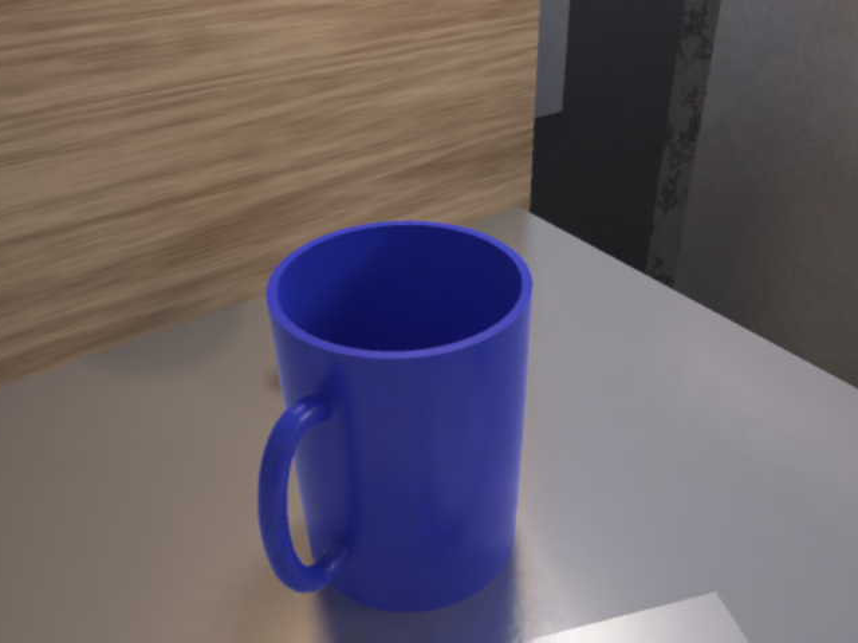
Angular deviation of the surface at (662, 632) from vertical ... 90°
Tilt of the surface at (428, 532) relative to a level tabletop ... 89°
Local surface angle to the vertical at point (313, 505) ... 2°
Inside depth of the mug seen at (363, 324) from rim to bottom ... 130 mm
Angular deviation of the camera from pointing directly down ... 56°
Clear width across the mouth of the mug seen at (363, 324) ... 92 mm
